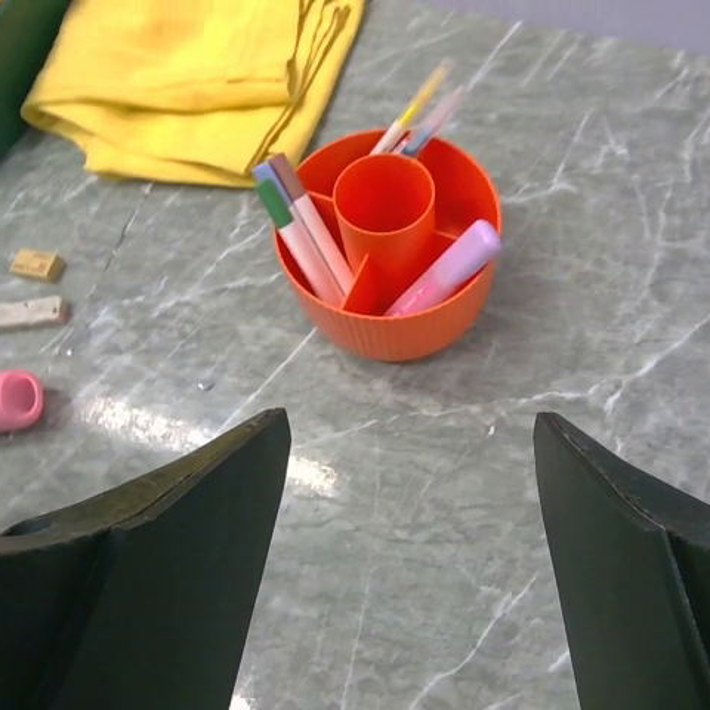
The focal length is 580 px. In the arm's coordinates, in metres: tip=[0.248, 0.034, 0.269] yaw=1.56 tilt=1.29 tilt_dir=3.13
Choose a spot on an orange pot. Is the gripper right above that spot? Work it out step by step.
Orange pot: at (388, 333)
Spot straight below the gripper: (434, 539)
Error right in the image ≈ -0.026 m
Error up in the image ≈ 0.115 m
Image right, in the arm's axes = (cos(yaw), sin(yaw)) = (cos(1.56), sin(1.56)) = (0.011, 1.000)
Image up, in the arm's axes = (-sin(yaw), cos(yaw)) = (-1.000, 0.011)
Move = error right × image right + error up × image up = -0.026 × (0.011, 1.000) + 0.115 × (-1.000, 0.011) = (-0.115, -0.025) m
New position = tip + move = (0.248, 0.034) + (-0.115, -0.025) = (0.133, 0.009) m
Length of the move = √((-0.115)² + (-0.025)²) = 0.118 m
Lined up (within 0.02 m)? 0.118 ≥ 0.02, so no
